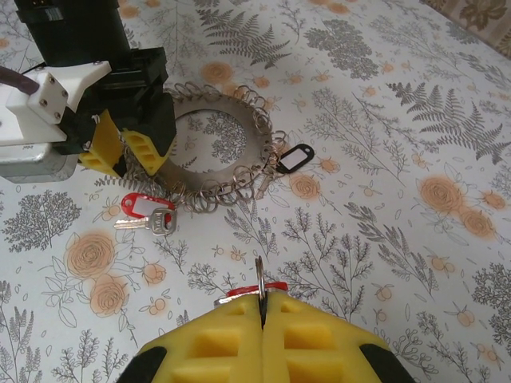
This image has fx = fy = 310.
Scanning the image column by column from right to left, which do you reach first, the small black tag located at (299,155) or the red tag located at (137,205)? -> the small black tag
Would pushing the red tag located at (137,205) away from the small black tag located at (299,155) send it rightward in this image? -> no
